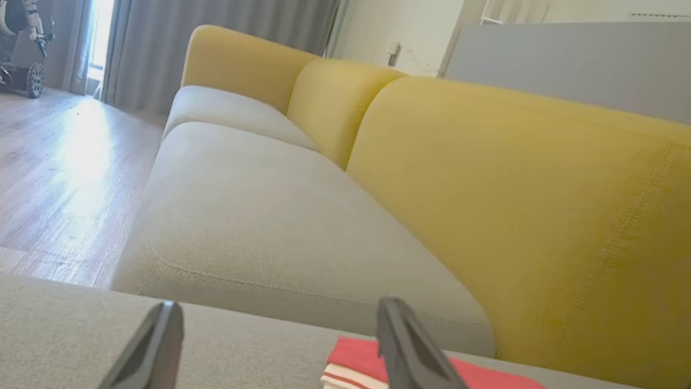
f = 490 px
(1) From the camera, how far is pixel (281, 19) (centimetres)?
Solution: 367.4 cm
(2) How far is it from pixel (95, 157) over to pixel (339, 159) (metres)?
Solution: 1.094 m
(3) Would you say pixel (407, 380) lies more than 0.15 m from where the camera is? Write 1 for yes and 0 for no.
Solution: 0
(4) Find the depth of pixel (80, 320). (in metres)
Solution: 0.355 m
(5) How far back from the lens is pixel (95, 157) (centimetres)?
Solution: 207.1 cm
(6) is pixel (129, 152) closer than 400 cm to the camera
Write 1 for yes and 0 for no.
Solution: 1
